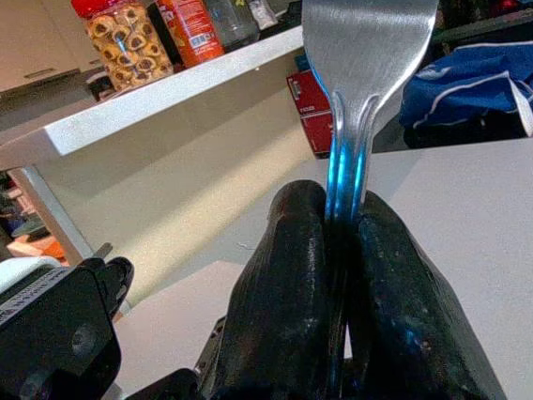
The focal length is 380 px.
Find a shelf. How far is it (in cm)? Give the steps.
Location: (179, 85)
Endpoints: (146, 85), (157, 112)
Apparent size = sqrt((157 - 146)**2 + (112 - 85)**2) = 29 px
Physical size ~ 3.4 cm
Depth = focal length * physical size / apparent size = 380 * 3.4 / 29 = 44.6 cm
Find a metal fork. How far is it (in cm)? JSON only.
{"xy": [371, 34], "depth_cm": 9.4}
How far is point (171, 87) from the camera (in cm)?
47.5
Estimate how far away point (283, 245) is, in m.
0.066
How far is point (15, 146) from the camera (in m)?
0.456
